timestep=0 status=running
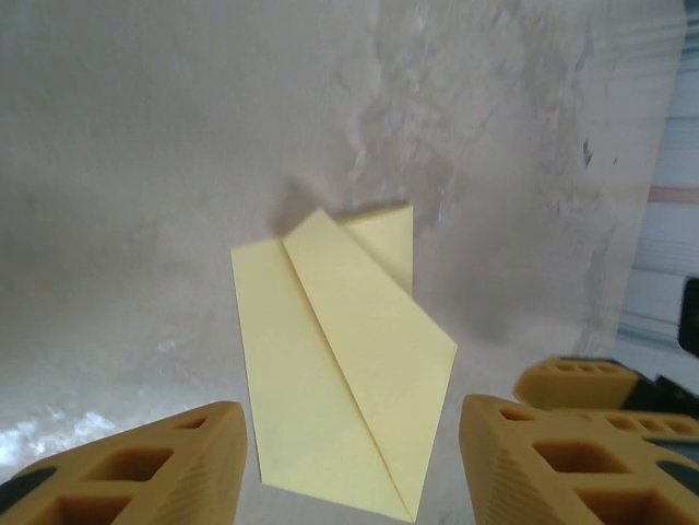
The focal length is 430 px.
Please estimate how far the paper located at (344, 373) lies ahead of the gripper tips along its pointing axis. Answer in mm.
82
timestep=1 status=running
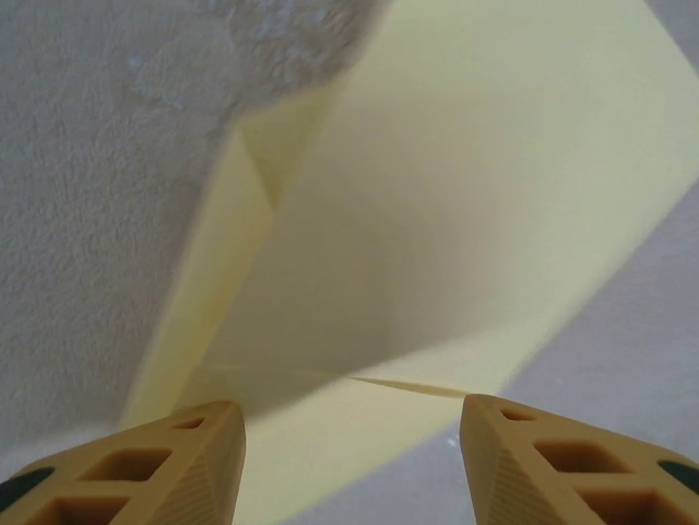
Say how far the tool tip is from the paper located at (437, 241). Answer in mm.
51
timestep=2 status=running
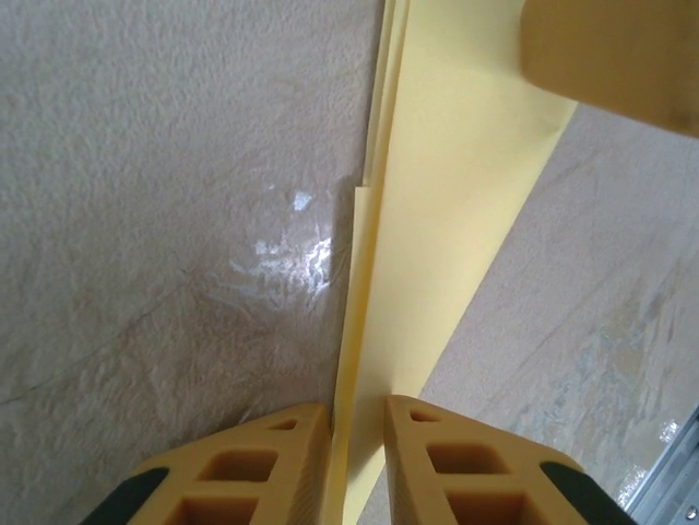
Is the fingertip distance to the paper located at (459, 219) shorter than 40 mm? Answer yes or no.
No
